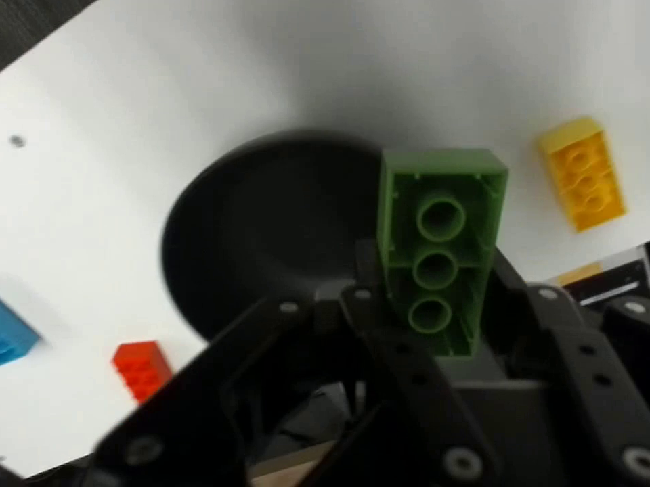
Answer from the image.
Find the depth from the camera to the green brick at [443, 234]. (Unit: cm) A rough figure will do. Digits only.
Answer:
14
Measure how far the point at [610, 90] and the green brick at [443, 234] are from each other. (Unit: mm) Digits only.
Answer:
204
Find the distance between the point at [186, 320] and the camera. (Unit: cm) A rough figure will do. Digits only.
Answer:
31
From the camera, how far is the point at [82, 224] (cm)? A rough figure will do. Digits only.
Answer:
34
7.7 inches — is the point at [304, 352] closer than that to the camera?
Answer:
Yes
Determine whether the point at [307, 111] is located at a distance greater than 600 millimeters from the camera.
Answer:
No
